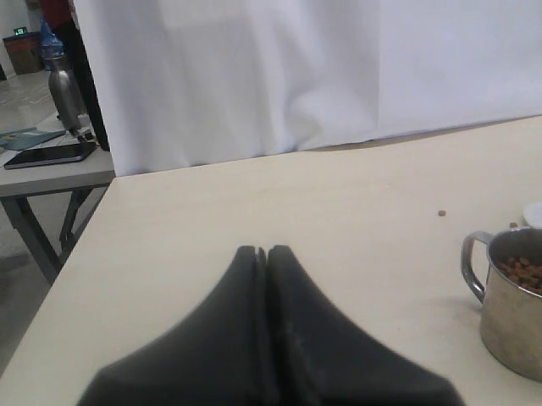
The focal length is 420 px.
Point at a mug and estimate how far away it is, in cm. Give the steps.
Location: (511, 325)
Opposite edges: (501, 232), (501, 362)
Apparent size = 362 - 232 = 130 px
True size ≈ 9.5 cm
Distance = focal length · true size / apparent size = 420 · 9.5 / 130 = 30.7 cm
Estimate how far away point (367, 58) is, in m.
0.604
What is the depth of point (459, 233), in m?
0.447
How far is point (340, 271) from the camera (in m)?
0.417
